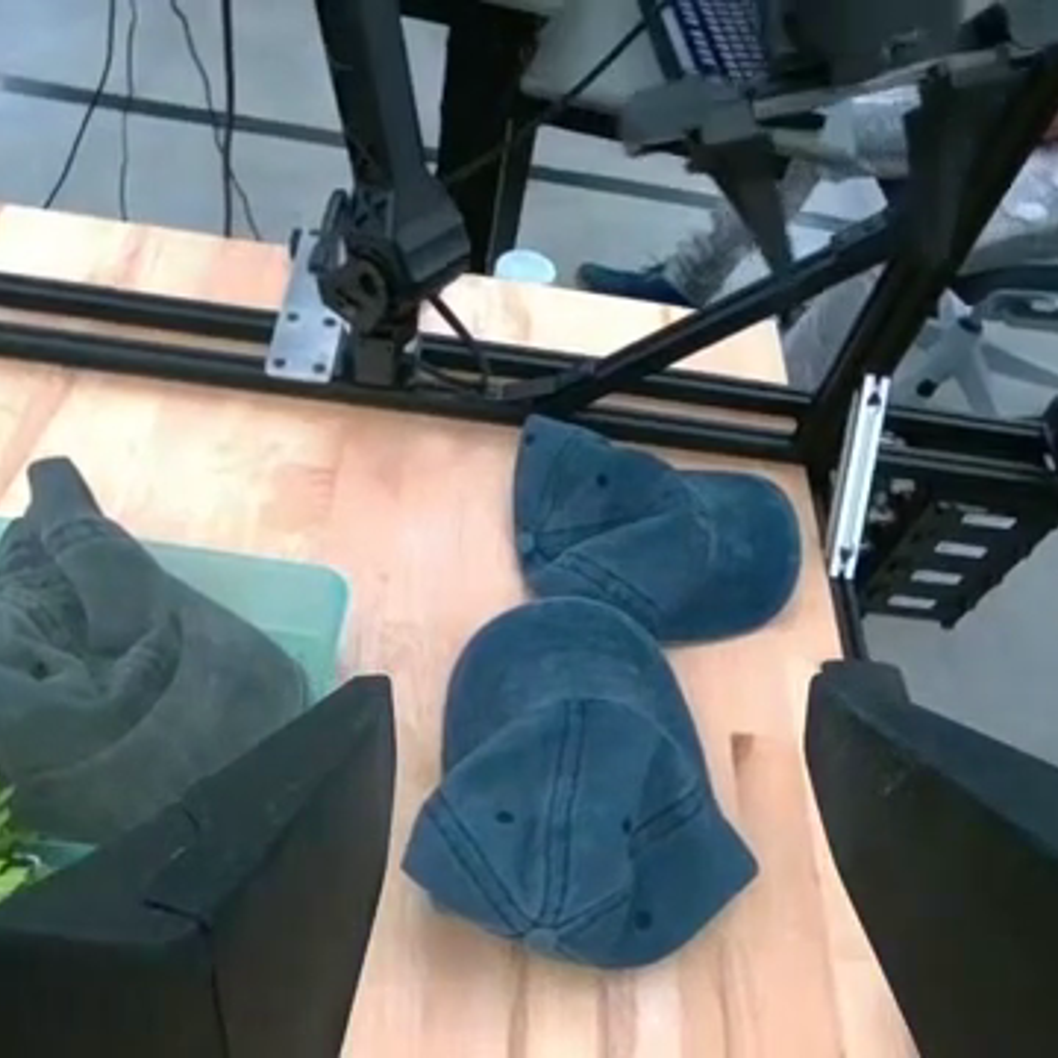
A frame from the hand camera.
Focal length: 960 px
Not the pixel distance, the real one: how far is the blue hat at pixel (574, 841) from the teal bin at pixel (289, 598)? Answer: around 0.224 meters
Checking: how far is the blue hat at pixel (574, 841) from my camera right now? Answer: around 0.479 meters
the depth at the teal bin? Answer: around 0.576 meters
